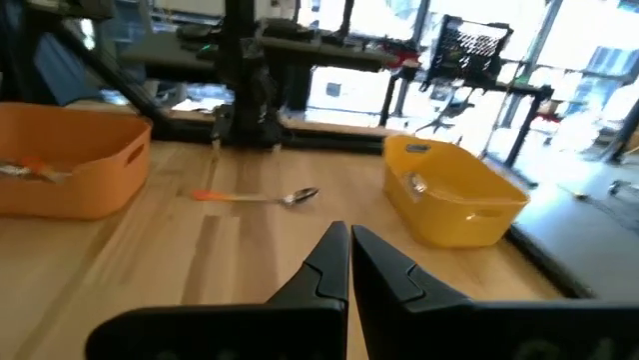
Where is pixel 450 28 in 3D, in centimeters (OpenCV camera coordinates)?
(81.1, -98.4, 208.3)

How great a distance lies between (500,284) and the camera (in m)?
0.37

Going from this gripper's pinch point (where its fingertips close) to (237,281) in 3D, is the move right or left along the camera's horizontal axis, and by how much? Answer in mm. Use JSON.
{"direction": "left", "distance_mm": 97}

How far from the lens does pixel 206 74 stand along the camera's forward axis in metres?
0.88

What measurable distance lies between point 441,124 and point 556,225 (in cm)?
159.4

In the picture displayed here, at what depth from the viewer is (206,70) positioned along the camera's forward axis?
2.863 feet

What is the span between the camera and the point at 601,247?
212.0 cm

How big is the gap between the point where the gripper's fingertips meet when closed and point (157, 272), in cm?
27.5

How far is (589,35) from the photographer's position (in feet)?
12.08

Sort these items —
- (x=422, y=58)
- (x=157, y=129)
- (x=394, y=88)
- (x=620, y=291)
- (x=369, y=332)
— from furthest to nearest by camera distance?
(x=394, y=88), (x=422, y=58), (x=620, y=291), (x=157, y=129), (x=369, y=332)

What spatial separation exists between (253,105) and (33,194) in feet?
1.09

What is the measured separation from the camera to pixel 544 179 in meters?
3.05

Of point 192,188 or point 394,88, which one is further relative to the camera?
point 394,88

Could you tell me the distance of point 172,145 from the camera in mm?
562

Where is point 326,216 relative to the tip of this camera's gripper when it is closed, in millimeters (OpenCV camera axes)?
(-9, 31, 331)

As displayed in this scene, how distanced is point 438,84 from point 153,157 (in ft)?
7.15

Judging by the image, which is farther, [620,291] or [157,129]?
[620,291]

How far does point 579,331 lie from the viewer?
3.6cm

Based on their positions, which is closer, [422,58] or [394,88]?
[422,58]

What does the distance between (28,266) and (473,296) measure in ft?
1.44

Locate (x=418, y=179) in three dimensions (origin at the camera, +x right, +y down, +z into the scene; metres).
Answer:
(0.159, -0.001, 0.551)

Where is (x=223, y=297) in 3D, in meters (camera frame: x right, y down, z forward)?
(-0.095, 0.108, 0.297)

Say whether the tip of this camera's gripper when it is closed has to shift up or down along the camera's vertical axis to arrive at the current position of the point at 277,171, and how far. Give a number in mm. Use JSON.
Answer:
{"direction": "up", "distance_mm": 33}

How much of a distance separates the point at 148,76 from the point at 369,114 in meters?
2.97

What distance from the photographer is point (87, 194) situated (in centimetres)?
33.7

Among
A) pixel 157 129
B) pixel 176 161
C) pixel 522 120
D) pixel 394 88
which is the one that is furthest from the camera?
pixel 522 120

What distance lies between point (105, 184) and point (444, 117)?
11.666ft
